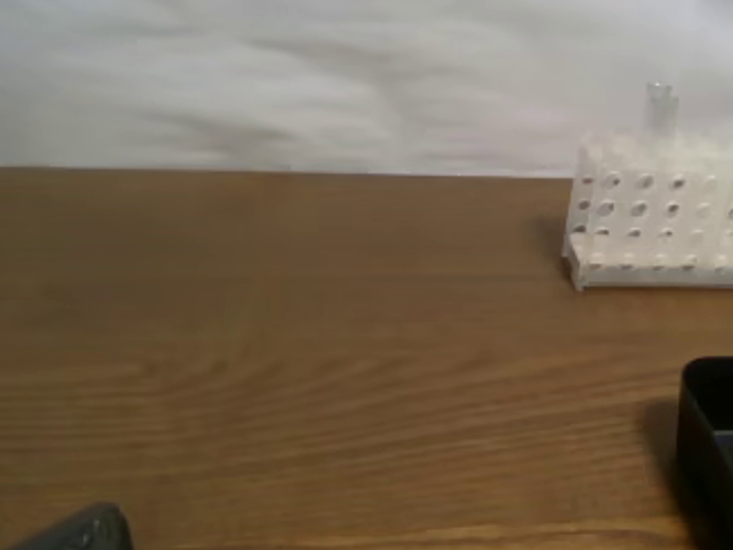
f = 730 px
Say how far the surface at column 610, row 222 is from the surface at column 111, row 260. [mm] 332
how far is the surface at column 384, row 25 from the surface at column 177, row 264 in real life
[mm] 241
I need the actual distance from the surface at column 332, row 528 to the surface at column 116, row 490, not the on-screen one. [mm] 98
